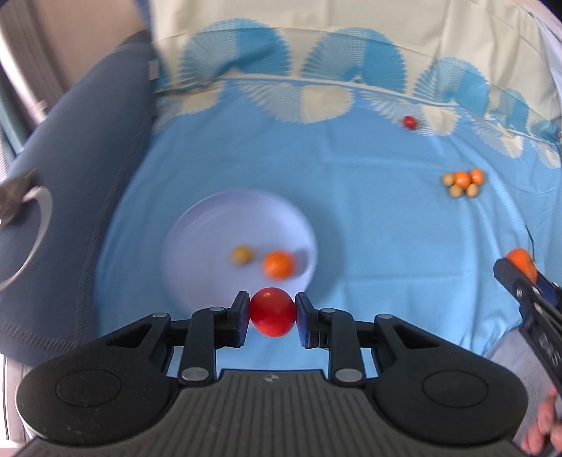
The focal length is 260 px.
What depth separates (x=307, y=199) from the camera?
0.408 meters

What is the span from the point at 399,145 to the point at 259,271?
1.254ft

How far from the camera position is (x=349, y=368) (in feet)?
0.205

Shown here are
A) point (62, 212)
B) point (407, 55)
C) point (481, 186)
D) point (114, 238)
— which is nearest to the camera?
point (62, 212)

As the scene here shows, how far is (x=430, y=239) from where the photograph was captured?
0.369 meters

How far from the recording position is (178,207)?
0.399 metres

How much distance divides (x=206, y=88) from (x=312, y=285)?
494mm

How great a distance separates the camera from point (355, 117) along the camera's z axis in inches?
20.00

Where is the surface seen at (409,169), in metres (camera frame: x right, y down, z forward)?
(0.259, -0.125, 0.439)

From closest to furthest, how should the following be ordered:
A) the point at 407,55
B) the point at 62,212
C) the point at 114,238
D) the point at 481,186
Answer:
1. the point at 62,212
2. the point at 114,238
3. the point at 481,186
4. the point at 407,55

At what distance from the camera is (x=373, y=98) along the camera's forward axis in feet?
1.770

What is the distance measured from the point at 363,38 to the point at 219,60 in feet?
1.124

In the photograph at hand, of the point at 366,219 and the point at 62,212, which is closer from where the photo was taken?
the point at 62,212

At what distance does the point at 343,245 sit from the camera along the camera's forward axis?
36.7 cm

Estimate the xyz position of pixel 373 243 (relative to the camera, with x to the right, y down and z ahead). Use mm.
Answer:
(148, 11, 368)

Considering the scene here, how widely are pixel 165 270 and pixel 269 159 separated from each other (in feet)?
0.844

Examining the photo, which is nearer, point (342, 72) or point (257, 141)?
point (257, 141)

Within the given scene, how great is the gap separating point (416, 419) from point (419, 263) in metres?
0.362

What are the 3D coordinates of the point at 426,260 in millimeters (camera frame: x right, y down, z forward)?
(233, 38, 351)

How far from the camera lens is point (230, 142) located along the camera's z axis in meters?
0.463

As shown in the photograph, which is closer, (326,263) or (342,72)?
(326,263)

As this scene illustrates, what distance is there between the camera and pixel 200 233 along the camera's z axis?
0.362m

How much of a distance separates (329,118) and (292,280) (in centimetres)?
36.0
